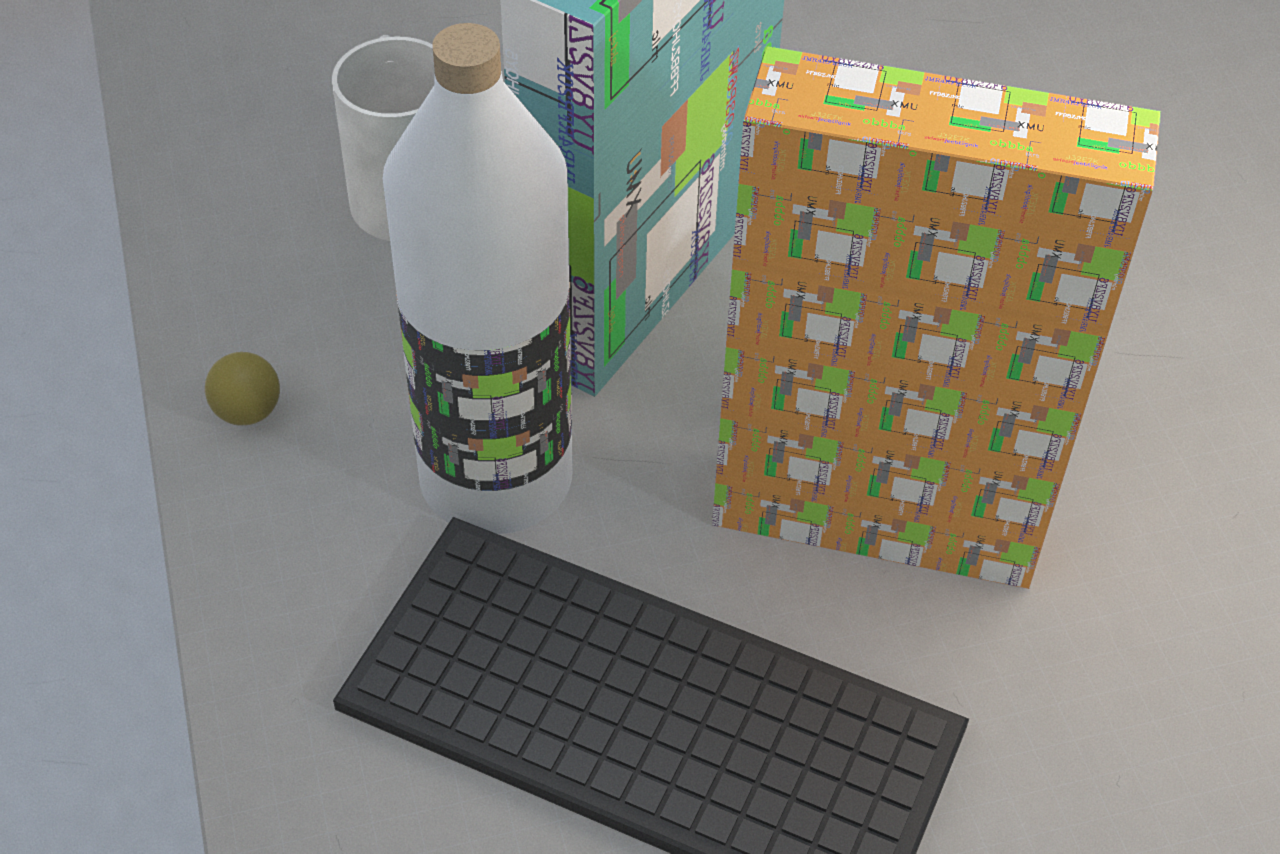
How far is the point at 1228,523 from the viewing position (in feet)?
3.515

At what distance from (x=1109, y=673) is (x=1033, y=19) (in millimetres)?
546

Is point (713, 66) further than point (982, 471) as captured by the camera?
Yes

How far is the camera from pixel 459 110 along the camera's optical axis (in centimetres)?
85.4

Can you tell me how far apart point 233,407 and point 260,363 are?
0.098ft

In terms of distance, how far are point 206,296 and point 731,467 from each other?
36.5cm

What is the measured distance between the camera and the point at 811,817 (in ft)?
3.057

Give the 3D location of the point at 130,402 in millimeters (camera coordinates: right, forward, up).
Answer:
(-603, 2242, 29)

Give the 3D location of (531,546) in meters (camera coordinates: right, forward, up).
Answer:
(-0.060, 1.053, -0.066)

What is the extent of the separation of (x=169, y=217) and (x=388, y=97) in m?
0.161

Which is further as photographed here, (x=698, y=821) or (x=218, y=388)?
(x=218, y=388)

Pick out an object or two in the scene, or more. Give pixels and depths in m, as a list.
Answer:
- box (919, 308): 0.894 m
- bottle (483, 292): 0.906 m

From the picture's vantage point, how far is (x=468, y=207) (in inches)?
34.33

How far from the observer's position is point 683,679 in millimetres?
984

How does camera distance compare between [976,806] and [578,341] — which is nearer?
[976,806]

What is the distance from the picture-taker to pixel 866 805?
93.7 centimetres

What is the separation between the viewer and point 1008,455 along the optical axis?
0.959 m

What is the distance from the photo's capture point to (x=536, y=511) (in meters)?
1.054
